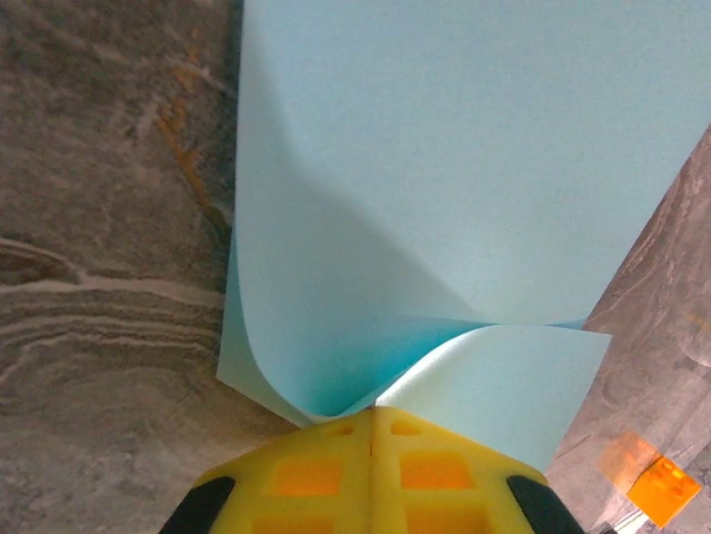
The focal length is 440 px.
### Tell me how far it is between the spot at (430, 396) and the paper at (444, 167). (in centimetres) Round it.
roughly 6 cm

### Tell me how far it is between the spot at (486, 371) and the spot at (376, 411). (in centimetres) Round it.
roughly 4 cm

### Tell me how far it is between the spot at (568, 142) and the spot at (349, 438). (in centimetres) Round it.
roughly 7 cm

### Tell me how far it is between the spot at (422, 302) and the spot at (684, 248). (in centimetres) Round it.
roughly 11 cm

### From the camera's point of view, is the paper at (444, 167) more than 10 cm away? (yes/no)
no

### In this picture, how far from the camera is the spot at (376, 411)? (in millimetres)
roughly 87 mm

